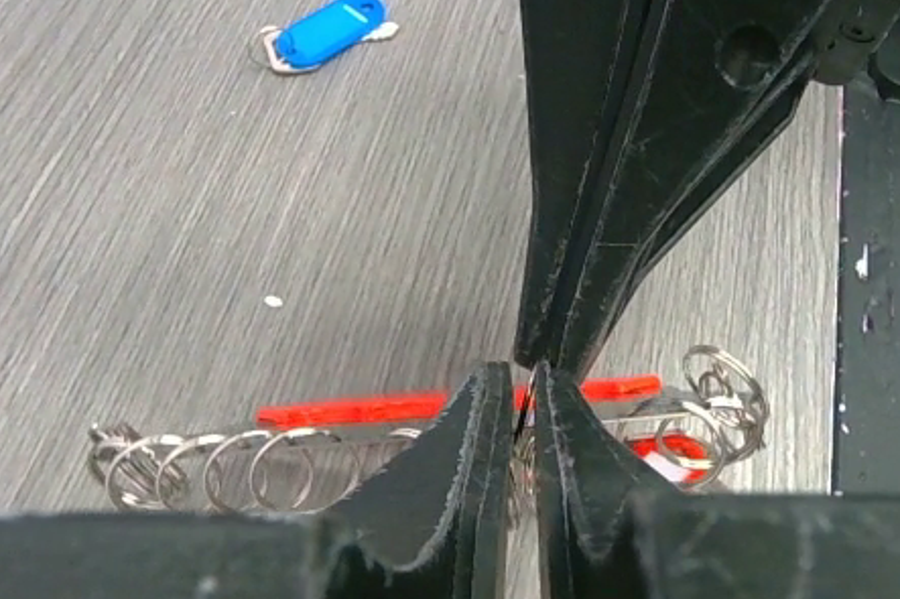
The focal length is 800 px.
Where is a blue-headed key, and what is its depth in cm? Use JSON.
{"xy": [299, 47], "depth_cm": 30.5}
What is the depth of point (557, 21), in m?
0.12
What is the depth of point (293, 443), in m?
0.23
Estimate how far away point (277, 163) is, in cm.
28.5
